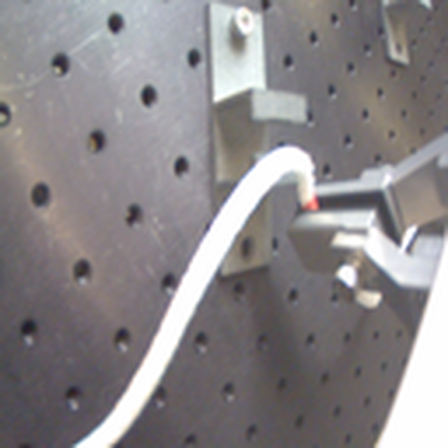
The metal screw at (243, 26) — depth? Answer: about 15 centimeters
